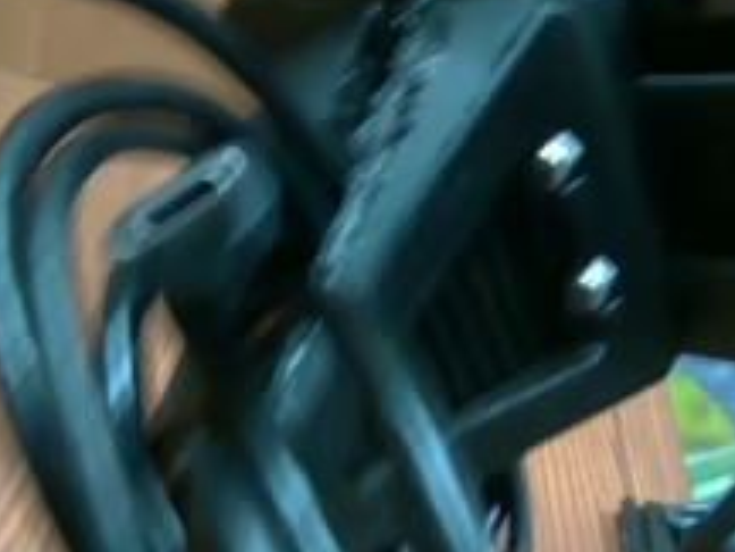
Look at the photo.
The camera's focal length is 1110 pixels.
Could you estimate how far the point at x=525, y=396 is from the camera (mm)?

approx. 151 millimeters

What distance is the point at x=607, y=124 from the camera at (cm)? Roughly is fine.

approx. 15 centimeters

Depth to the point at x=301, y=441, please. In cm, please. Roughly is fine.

approx. 12 centimeters

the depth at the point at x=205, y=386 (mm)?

approx. 116 millimeters

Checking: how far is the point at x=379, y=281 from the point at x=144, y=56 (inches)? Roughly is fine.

approx. 36 inches

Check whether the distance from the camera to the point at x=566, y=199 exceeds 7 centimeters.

yes

